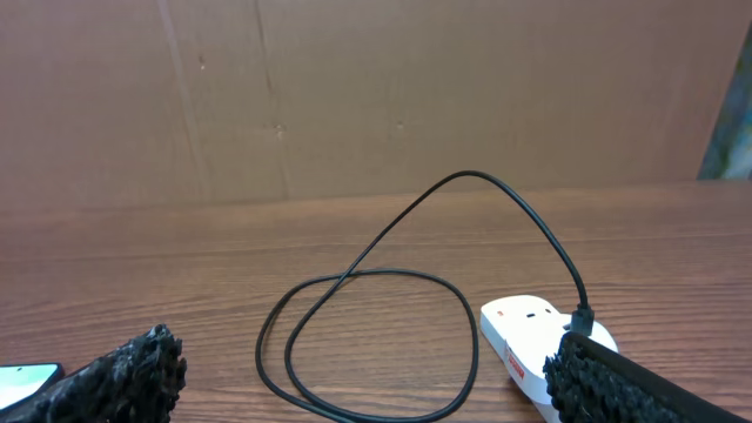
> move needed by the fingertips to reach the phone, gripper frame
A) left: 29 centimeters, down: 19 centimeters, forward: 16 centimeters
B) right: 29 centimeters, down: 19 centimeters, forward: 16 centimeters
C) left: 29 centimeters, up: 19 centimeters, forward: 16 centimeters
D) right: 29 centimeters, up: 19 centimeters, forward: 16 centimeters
A
